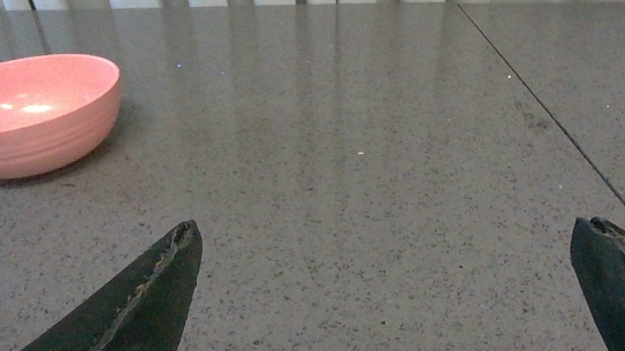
remaining stroke from the jaw tips to the bowl at pixel 44,122: 6.7 in
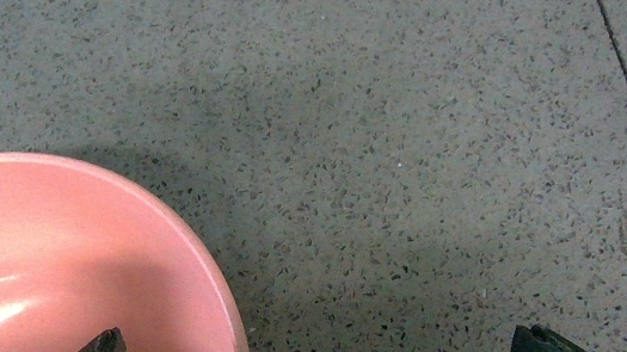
remaining stroke from the jaw tips to the bowl at pixel 18,255: 2.4 in
